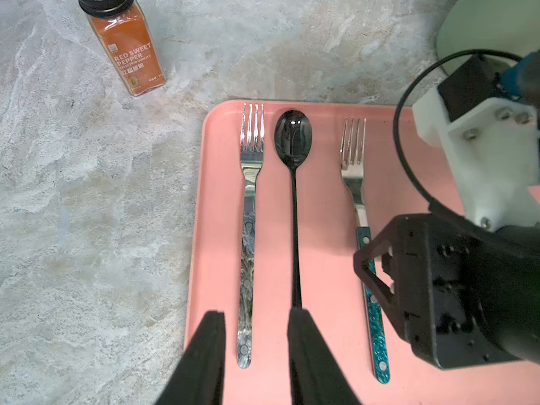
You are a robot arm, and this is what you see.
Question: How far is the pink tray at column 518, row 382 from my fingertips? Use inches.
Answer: 10.8 in

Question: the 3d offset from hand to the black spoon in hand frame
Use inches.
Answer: 1.5 in right, 0.1 in up, 7.7 in forward

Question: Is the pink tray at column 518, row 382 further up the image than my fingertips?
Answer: no

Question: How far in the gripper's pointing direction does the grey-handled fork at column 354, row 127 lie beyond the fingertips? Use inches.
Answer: 8.7 in

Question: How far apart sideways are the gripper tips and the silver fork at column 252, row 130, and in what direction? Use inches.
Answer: 0.2 in left

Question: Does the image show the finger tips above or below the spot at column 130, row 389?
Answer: above

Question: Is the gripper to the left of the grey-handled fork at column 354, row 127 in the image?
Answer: yes

